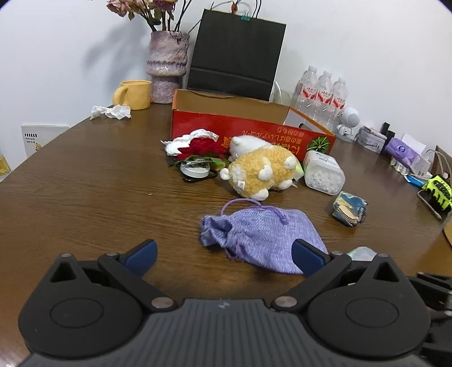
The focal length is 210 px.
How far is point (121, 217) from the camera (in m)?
0.21
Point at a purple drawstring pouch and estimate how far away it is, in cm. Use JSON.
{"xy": [259, 235], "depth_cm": 19.4}
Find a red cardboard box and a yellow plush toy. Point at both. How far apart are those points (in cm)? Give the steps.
Red cardboard box: at (229, 116), depth ≈ 33.5 cm
Yellow plush toy: at (261, 170), depth ≈ 25.1 cm
Difference across the image ≈ 10.3 cm
Depth difference = 33.5 − 25.1 = 8.4 cm
Distance = √(difference across the image² + depth difference²) = √(10.3² + 8.4²) = 13.3 cm
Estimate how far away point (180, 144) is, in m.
0.29
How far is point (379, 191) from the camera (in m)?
0.40
